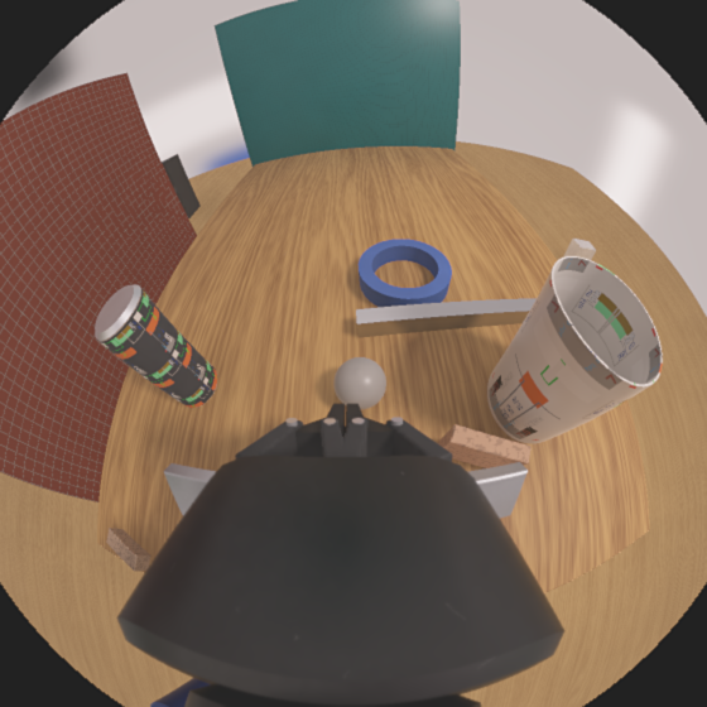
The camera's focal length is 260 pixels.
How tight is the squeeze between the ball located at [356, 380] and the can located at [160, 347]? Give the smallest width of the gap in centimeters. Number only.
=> 13
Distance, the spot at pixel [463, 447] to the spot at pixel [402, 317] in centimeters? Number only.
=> 13
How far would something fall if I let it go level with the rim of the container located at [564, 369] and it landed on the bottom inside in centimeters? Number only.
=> 13
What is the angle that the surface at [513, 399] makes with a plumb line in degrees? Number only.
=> 2
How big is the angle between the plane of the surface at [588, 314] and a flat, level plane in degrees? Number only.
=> 88
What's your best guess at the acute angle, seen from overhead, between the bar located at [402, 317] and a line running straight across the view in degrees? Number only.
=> 4
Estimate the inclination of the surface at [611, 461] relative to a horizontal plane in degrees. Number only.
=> 0
